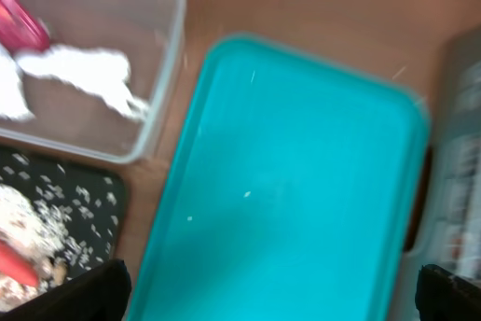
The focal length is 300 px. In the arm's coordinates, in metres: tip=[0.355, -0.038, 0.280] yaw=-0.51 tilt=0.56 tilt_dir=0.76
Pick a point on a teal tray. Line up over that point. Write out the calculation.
Teal tray: at (274, 248)
Going straight down, the gripper lands at: (231, 213)
Error right in the image ≈ 0.055 m
Error up in the image ≈ -0.045 m
Image right, in the arm's axes = (cos(yaw), sin(yaw)) = (cos(-0.51), sin(-0.51)) = (0.873, -0.488)
Image up, in the arm's axes = (-sin(yaw), cos(yaw)) = (0.488, 0.873)
Move = error right * image right + error up * image up = 0.055 * (0.873, -0.488) + (-0.045) * (0.488, 0.873) = (0.026, -0.066) m
Target = tip + move = (0.355, -0.038) + (0.026, -0.066) = (0.381, -0.104) m
Distance to move = sqrt(0.026^2 + (-0.066)^2) = 0.071 m
Lined up before moving (within 0.02 m)? 0.071 >= 0.02, so no
